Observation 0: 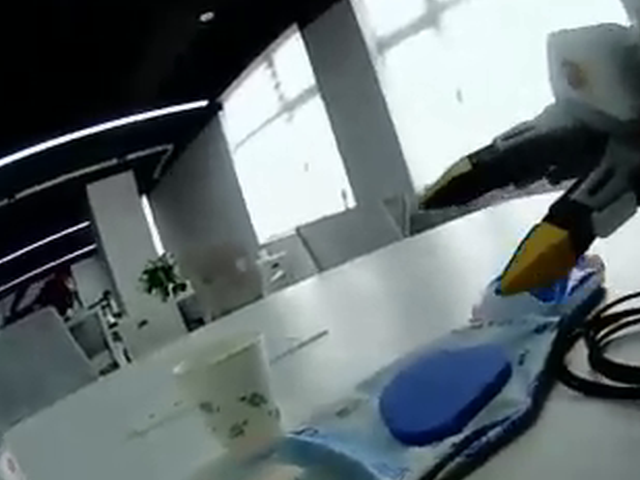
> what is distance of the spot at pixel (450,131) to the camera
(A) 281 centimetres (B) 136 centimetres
A
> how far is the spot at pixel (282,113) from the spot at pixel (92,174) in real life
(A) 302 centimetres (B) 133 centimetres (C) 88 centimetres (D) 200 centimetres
A
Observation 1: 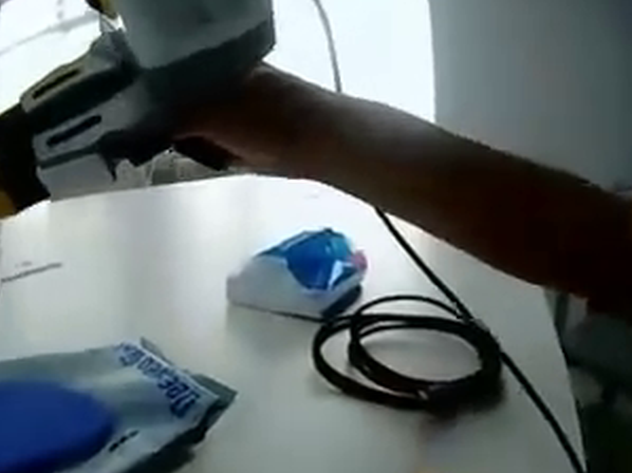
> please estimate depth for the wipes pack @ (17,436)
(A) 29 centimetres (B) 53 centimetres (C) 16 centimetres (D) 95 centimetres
C
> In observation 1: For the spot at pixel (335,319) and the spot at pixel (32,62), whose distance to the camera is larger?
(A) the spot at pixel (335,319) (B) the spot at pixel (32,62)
B
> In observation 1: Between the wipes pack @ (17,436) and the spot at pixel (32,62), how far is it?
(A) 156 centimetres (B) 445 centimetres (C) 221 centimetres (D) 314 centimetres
B
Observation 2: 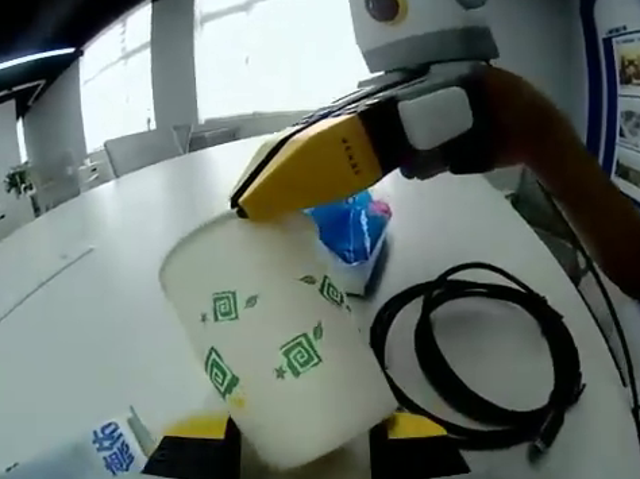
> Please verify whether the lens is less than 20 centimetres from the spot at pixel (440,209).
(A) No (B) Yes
A
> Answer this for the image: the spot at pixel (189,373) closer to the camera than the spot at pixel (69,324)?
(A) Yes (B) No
A
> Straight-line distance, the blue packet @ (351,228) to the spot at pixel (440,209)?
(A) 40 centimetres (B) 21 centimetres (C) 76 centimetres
B
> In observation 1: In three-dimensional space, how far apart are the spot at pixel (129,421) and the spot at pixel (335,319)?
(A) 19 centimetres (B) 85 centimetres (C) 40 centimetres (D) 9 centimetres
A
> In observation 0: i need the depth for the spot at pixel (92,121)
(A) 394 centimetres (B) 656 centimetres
A
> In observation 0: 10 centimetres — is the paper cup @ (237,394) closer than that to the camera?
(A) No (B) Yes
A
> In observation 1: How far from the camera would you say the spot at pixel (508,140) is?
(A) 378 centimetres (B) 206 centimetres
B
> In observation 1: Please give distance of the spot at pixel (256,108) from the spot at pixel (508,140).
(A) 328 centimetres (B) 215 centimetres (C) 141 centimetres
B
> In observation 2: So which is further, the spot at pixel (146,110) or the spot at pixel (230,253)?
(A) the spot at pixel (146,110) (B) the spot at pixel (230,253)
A
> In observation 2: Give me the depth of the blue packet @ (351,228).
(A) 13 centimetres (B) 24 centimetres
B
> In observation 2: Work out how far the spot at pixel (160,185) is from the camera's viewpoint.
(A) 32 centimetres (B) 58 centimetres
B
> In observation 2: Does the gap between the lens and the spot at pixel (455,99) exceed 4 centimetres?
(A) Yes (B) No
A
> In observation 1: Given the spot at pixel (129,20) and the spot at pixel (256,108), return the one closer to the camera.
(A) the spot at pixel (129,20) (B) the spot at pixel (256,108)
A
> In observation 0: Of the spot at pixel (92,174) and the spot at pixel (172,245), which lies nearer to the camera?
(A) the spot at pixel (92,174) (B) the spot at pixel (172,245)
A
